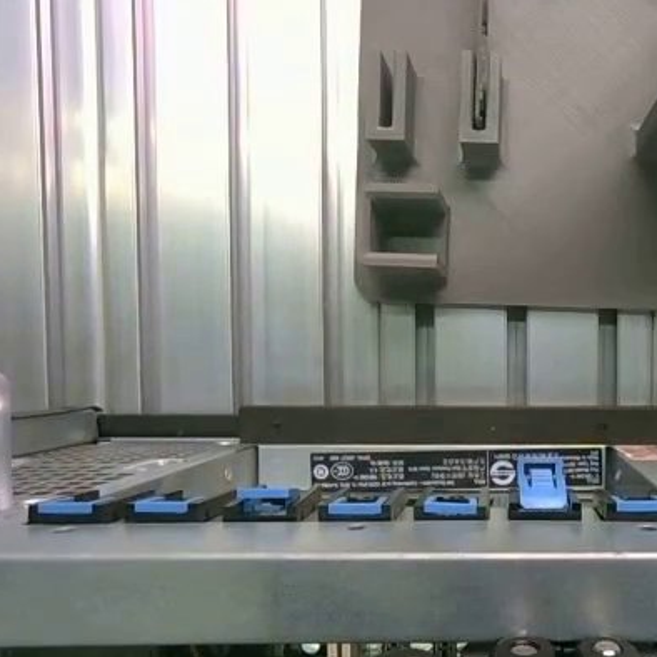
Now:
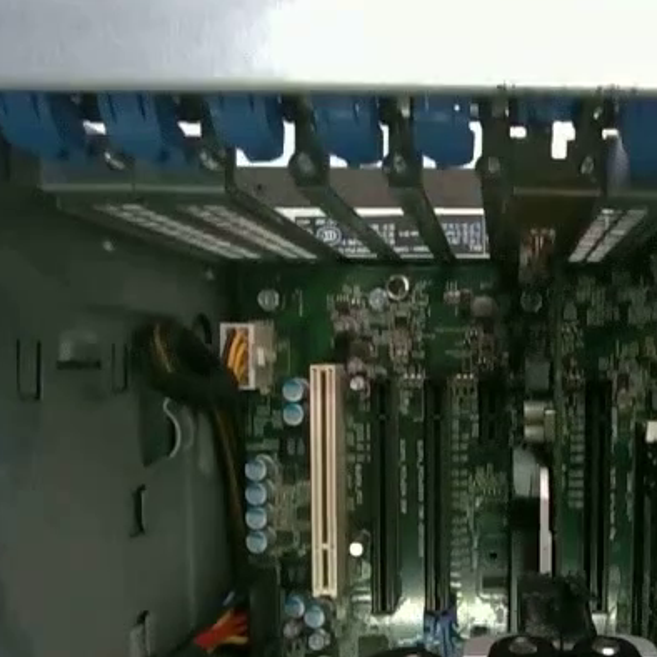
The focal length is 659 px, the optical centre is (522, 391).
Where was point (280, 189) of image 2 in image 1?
hidden
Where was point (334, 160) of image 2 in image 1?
hidden
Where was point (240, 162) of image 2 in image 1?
hidden
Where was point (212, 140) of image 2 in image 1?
hidden
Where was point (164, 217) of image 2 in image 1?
hidden
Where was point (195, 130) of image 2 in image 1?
hidden
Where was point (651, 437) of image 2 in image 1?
out of view
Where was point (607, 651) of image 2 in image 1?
on the gripper
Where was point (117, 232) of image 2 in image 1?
hidden
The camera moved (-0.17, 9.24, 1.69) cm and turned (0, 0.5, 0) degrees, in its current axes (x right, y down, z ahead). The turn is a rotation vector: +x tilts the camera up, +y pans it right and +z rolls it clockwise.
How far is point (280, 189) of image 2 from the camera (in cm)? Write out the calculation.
In image 1: hidden, so can't triangulate
Depth by eye ≈ 15.2 cm
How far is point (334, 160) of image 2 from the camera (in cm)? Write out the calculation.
In image 1: hidden, so can't triangulate
Depth by eye ≈ 14.1 cm
